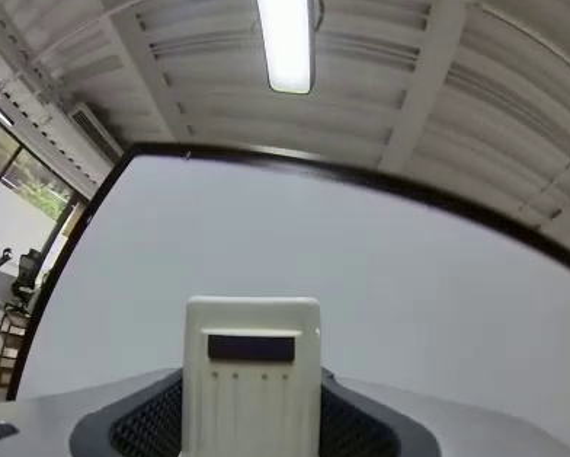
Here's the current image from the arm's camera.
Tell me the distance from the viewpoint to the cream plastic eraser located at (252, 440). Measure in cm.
Approximately 6.0 cm.

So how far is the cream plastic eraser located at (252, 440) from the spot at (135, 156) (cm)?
My estimate is 31.6 cm.

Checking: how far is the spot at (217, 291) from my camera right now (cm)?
Depth: 14.7 cm.

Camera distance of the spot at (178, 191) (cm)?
The spot at (178, 191) sits about 20.5 cm away.

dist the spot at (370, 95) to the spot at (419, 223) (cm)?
131.3 cm

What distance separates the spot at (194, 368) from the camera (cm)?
Around 6.7 cm.

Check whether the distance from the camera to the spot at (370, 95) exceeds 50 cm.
Yes.

